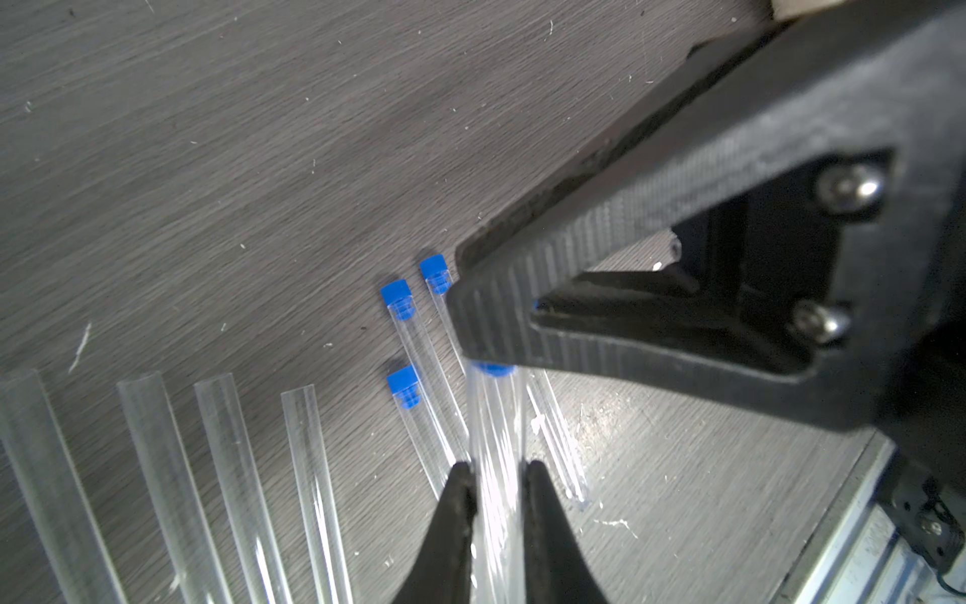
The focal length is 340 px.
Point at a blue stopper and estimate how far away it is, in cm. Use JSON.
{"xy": [397, 296], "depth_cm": 19.1}
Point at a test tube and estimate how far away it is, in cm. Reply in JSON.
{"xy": [223, 420], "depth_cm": 17.4}
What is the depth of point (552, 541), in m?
0.062
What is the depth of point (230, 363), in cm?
17.9
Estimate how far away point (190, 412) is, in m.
0.171
